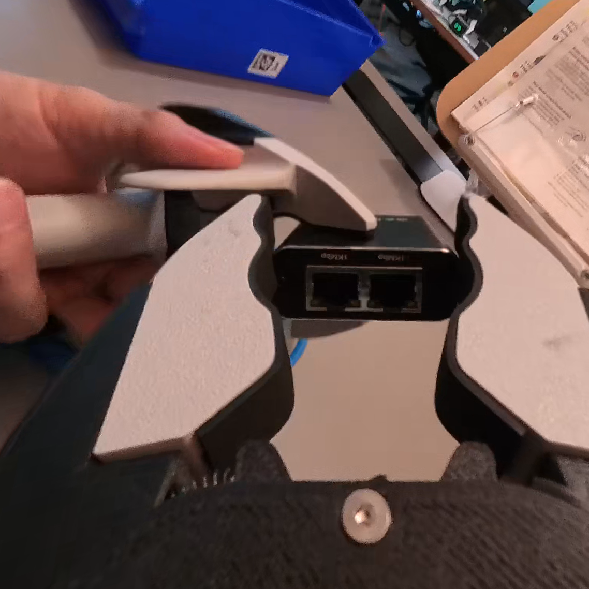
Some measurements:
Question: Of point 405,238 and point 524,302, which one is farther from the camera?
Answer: Point 405,238

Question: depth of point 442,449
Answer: 31.3 cm

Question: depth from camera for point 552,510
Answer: 5.1 cm

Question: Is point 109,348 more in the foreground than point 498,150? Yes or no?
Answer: Yes

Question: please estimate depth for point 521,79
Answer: 40.9 cm

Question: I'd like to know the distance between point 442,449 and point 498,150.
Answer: 31.4 cm

